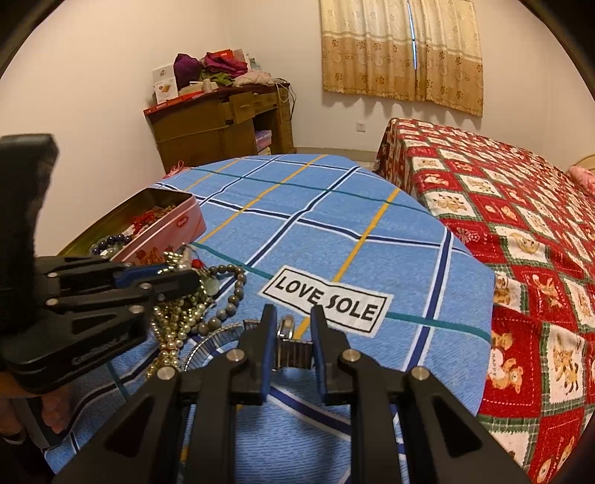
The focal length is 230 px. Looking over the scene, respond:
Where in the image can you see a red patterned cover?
(502, 209)

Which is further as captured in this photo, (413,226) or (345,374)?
(413,226)

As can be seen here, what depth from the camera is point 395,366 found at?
0.357 feet

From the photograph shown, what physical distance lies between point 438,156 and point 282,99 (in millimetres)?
1653

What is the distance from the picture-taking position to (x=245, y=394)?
0.207 feet

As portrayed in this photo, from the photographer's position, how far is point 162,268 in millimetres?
148

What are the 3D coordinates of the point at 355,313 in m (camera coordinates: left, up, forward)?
(-0.045, -0.041, 0.149)

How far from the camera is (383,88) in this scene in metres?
1.424

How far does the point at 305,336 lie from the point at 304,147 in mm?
2282

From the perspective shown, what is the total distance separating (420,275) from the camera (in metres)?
0.150

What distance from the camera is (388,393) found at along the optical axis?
0.202 feet

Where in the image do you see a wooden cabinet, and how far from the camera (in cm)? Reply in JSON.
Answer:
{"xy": [223, 123], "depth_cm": 101.6}

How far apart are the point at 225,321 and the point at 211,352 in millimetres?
29

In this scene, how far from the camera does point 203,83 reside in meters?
0.989

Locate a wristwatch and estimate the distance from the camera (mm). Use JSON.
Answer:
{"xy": [288, 348], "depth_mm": 105}

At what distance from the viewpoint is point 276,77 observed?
5.441ft

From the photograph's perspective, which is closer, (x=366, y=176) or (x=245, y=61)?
(x=366, y=176)

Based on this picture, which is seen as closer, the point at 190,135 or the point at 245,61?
the point at 190,135

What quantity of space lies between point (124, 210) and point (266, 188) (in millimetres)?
225

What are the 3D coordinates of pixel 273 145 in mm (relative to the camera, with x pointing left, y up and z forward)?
(149, 934, 1812)
